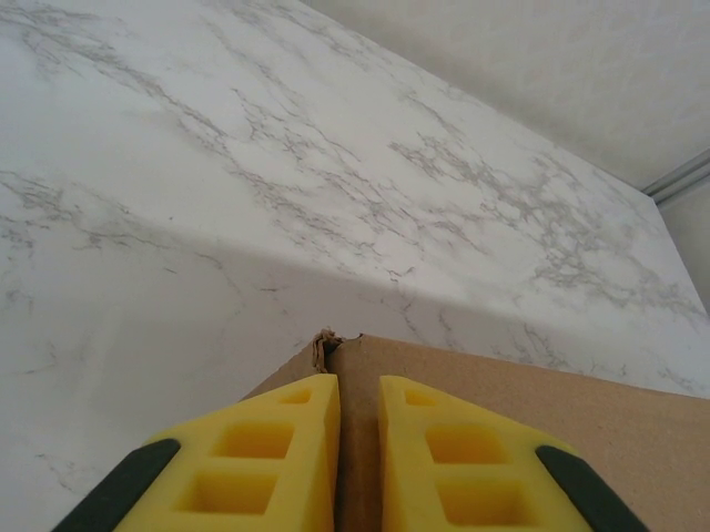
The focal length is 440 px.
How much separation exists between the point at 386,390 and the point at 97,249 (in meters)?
0.218

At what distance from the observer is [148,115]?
29.9cm

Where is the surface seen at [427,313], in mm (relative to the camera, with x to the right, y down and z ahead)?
(59, 39, 344)

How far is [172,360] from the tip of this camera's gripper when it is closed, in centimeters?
17.0

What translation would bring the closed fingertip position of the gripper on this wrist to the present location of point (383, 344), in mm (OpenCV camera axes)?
(6, -10, 13)

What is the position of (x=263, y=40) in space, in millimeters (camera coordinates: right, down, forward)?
(-85, -210, 405)

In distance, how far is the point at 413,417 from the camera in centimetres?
7.3

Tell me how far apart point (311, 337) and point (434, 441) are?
215mm

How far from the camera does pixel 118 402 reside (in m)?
0.211

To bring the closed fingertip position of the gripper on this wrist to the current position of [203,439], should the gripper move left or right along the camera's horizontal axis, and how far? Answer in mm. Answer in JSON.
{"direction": "left", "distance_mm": 24}

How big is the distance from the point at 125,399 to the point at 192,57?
27.1cm

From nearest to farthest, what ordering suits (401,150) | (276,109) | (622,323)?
(276,109), (401,150), (622,323)

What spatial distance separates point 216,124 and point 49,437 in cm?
23.0

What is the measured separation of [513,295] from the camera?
0.412 m

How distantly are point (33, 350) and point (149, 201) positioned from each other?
0.351ft

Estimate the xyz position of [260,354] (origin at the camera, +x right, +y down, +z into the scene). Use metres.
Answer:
(-0.056, 0.054, 0.259)

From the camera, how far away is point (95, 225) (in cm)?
24.6

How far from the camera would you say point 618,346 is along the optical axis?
463mm

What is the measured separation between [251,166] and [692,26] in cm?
56.7

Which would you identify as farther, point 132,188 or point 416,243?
point 416,243

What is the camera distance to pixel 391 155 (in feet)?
1.376

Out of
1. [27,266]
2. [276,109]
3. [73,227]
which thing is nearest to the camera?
[27,266]

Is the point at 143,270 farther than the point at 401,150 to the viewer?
No

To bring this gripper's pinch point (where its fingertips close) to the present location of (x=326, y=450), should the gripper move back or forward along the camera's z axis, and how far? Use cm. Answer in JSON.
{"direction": "back", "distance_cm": 2.1}

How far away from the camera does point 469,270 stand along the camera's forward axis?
39.6 cm

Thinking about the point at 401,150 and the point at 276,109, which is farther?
the point at 401,150

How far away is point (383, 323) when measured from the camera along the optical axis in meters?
0.317
